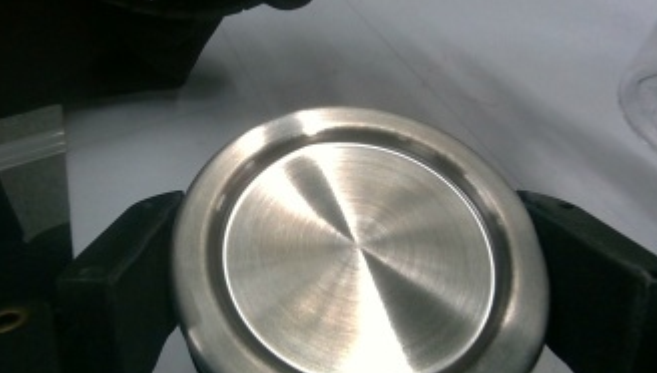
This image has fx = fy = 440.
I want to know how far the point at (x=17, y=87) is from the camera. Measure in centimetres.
23.3 cm
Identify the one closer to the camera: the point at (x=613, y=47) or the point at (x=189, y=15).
the point at (x=189, y=15)
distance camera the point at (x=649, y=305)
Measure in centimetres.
6.4 cm
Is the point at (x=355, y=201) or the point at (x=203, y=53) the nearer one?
the point at (x=355, y=201)
